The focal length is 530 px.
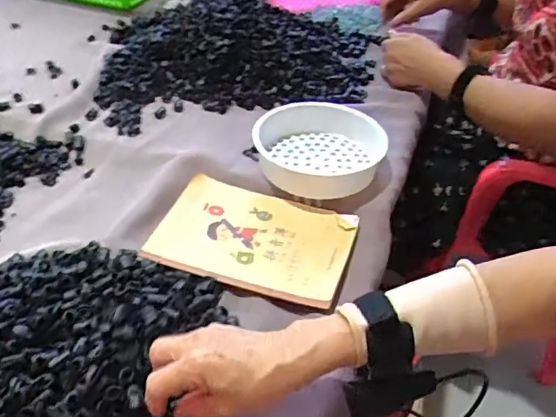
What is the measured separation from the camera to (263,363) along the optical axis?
395 mm

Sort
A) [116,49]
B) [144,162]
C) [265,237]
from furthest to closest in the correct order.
[116,49], [144,162], [265,237]

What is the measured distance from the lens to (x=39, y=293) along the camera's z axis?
18.85 inches

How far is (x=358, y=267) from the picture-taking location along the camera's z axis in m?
0.559

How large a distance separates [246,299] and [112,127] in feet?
1.144

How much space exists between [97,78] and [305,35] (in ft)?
1.215

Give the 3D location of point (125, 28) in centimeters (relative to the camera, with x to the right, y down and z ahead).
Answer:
(-28.2, -33.3, 97.2)

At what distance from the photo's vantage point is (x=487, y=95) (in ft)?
2.538

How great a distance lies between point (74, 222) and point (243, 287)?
0.726ft

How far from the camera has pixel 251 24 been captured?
88.1 centimetres

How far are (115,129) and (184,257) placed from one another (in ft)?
0.874

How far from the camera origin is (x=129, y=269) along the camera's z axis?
20.72 inches

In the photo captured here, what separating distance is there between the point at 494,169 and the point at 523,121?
0.081 meters

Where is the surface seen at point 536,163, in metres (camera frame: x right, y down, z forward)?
(0.381, -0.066, 0.774)

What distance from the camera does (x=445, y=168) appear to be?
892mm

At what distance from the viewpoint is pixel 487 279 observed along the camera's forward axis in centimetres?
39.2

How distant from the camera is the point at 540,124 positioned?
2.433 ft

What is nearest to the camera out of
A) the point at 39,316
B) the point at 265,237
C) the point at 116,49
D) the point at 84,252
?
the point at 39,316

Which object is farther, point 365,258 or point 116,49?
point 116,49

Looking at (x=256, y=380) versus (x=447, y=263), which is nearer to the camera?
(x=256, y=380)

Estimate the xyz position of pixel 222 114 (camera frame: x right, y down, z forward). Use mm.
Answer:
(-82, -137, 771)

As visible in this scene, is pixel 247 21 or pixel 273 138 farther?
pixel 247 21

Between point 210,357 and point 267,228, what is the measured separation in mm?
232
